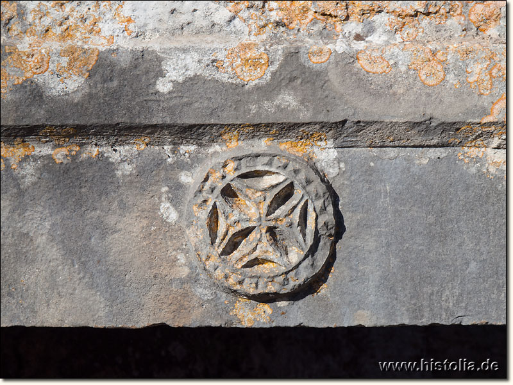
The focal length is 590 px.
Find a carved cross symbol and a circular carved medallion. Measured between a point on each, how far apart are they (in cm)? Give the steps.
Carved cross symbol: at (261, 221), depth ≈ 97.3 cm
Circular carved medallion: at (261, 224), depth ≈ 97.4 cm
Difference in the image plane ≈ 0.4 cm
Depth difference = 97.4 - 97.3 = 0.1 cm
Distance = √(difference in the image plane² + depth difference²) = √(0.4² + 0.1²) = 0.4 cm
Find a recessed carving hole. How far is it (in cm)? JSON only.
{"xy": [261, 179], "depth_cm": 99.5}
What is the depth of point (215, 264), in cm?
98.3
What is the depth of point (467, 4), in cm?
97.6
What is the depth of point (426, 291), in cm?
100.3
